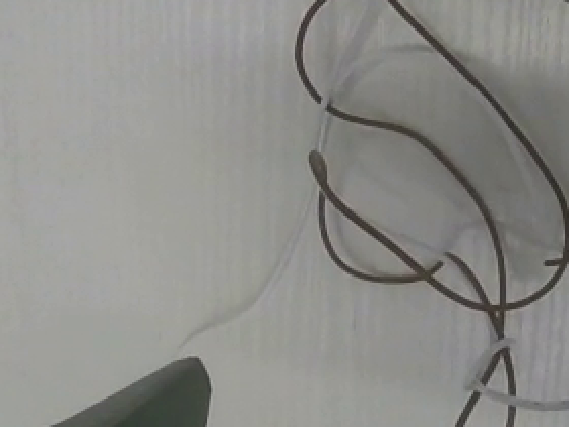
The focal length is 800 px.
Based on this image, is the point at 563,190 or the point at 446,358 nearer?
the point at 563,190

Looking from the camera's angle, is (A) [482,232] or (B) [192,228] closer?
(A) [482,232]

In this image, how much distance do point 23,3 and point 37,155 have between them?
0.048m

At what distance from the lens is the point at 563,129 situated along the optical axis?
0.211m

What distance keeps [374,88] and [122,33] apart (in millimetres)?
83

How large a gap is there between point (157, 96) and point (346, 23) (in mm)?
67

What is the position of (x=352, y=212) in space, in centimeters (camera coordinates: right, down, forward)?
(2.2, -0.1, 24.3)

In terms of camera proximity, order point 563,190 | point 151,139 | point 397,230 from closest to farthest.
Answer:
point 563,190 < point 397,230 < point 151,139

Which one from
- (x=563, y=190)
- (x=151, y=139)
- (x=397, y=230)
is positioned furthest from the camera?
(x=151, y=139)

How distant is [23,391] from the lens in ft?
1.032

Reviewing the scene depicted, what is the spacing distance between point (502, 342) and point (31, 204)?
0.168m

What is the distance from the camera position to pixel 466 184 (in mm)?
226

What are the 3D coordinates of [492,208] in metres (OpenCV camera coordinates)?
(0.061, -0.002, 0.224)

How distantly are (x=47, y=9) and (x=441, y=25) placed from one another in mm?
128

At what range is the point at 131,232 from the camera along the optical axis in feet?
0.910

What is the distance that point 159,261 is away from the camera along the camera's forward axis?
275mm

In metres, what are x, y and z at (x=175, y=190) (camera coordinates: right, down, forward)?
(-0.033, -0.007, 0.267)

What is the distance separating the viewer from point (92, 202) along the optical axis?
281 mm

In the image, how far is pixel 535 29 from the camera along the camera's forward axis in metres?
0.210

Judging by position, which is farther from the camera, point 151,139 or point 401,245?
point 151,139

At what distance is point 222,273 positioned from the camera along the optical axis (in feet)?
0.876

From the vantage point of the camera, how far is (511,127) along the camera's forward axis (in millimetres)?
217
